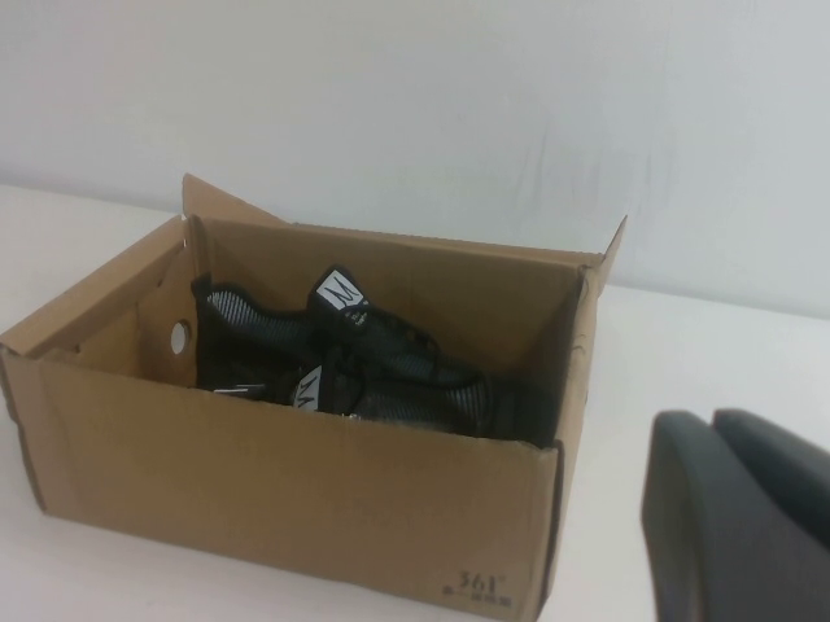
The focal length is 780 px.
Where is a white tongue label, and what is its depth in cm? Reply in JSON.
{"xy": [339, 290], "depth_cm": 52.8}
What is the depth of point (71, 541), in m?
0.48
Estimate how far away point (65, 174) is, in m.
1.01
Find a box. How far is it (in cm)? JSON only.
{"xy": [433, 517], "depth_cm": 41.2}
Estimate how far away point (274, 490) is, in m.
0.44
